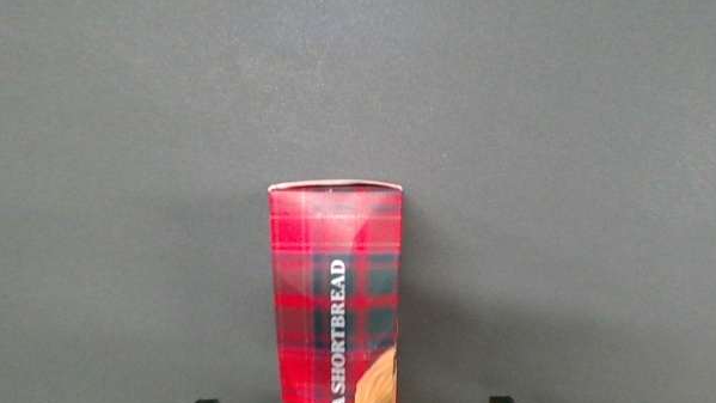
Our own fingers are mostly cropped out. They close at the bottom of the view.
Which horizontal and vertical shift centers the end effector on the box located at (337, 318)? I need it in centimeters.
Lining the jaws up with the box located at (337, 318) requires a translation of 0.3 cm left and 3.5 cm up.

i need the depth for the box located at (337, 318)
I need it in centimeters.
The image puts the box located at (337, 318) at a depth of 14.2 cm.

